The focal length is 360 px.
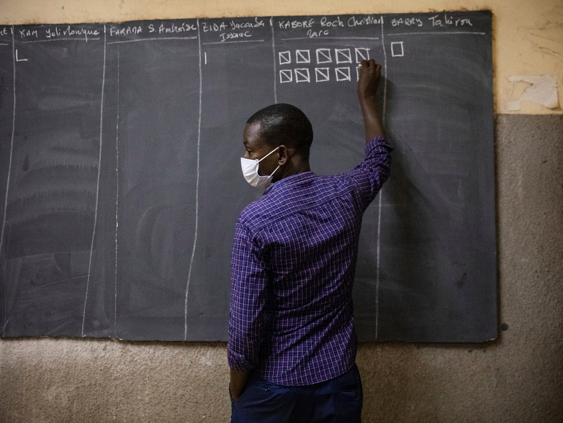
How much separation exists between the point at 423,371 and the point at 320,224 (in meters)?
1.11

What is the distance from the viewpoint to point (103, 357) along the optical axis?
5.93 feet

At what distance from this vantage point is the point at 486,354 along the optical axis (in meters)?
1.73

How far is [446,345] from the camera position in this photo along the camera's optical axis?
1.74 m

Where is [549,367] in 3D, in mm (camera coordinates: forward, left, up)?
(1722, -1294, -752)

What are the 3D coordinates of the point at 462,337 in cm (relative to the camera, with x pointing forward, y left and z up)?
(171, -87, -60)

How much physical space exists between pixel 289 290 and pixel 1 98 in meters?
1.83

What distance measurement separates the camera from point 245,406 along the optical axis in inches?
46.1

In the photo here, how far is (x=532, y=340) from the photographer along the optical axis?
1726 millimetres

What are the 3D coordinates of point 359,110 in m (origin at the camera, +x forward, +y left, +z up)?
(1.74, -0.38, 0.49)

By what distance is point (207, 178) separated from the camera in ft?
5.80

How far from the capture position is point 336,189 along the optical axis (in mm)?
1219

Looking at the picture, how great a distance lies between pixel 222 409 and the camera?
1788 millimetres

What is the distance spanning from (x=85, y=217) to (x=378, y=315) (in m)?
1.54

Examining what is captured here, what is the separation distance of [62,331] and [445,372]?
191 centimetres

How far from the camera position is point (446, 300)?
172 cm

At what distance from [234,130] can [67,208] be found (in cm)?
94

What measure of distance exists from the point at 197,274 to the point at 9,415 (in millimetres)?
1234
